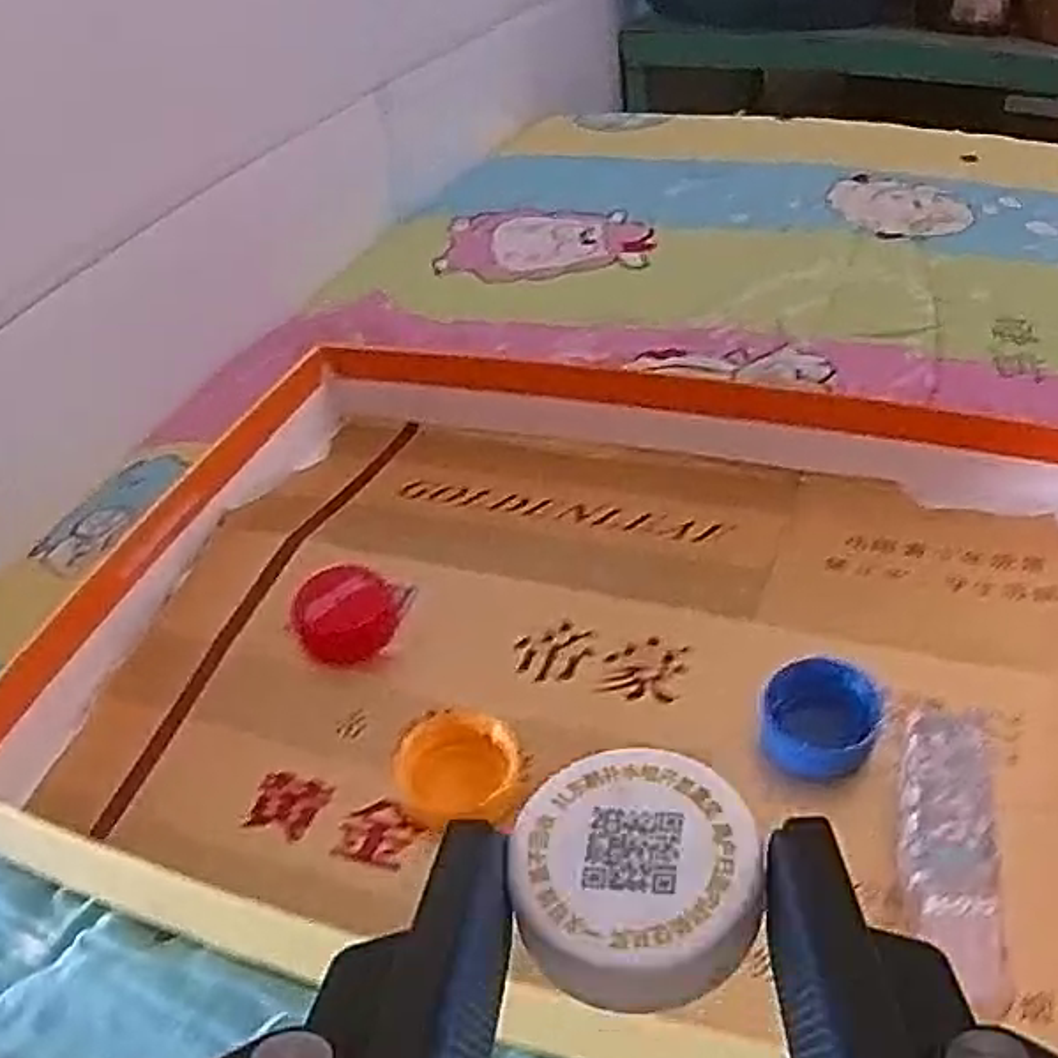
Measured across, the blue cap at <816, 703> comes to 0.031 metres.
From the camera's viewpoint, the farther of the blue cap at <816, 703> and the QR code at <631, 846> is the blue cap.
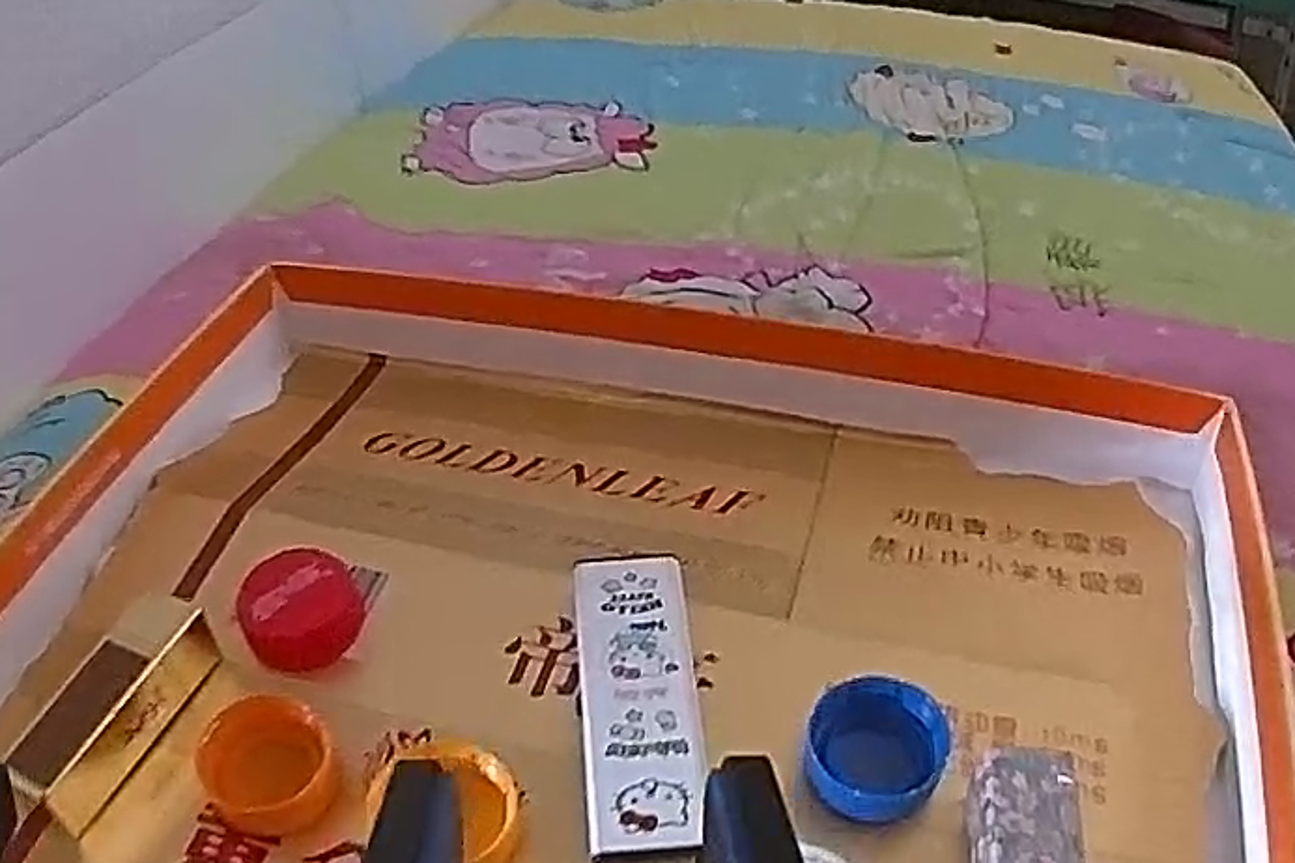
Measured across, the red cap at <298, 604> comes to 0.030 metres.
